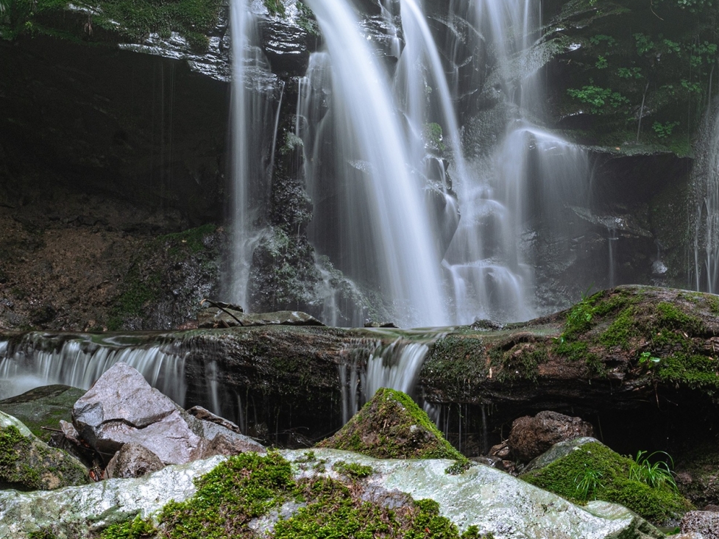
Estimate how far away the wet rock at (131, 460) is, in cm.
422.3
